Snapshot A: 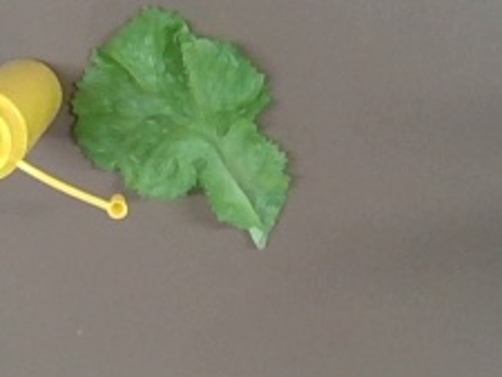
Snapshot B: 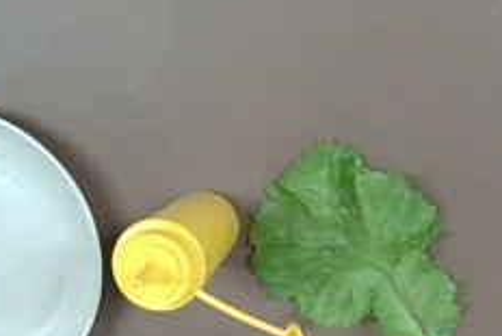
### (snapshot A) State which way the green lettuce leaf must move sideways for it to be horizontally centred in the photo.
right

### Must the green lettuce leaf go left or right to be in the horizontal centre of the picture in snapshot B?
left

